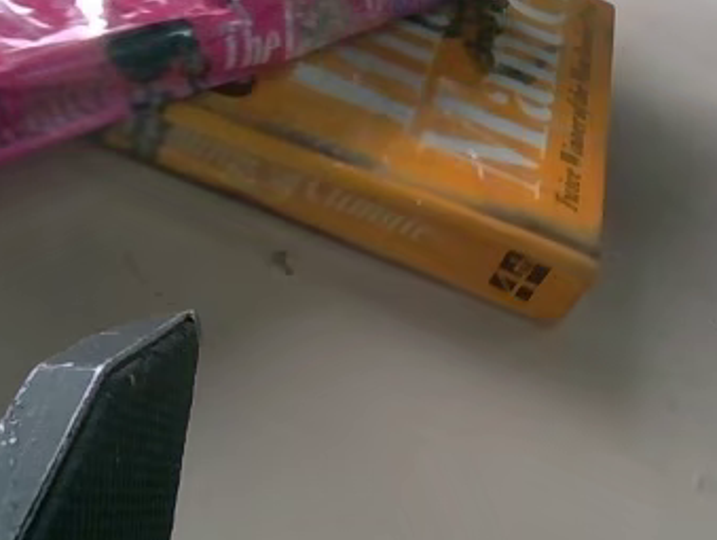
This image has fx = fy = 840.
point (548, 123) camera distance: 9 in.
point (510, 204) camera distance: 8 in.
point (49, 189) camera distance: 7 in.
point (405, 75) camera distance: 9 in.
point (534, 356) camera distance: 8 in.
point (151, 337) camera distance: 3 in.
